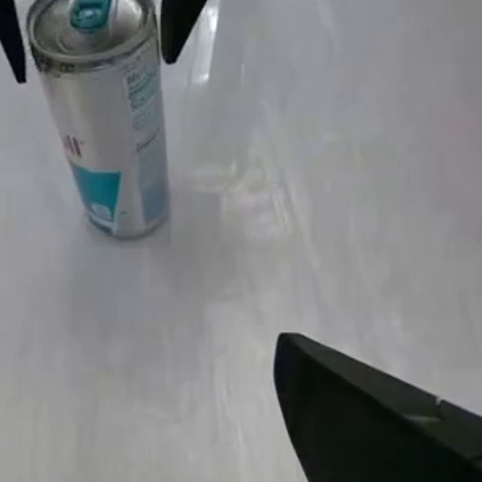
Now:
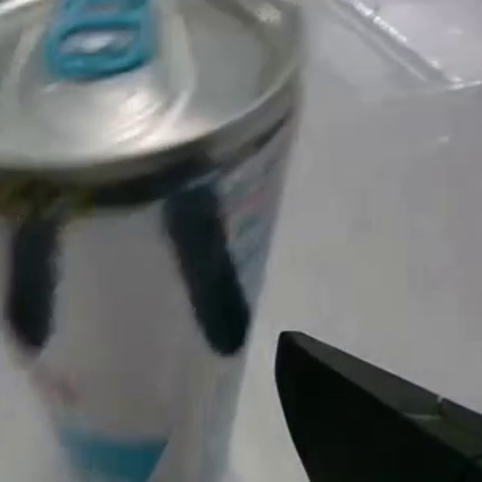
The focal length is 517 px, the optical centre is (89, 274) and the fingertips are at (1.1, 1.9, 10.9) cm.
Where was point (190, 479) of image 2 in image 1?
[137, 208]
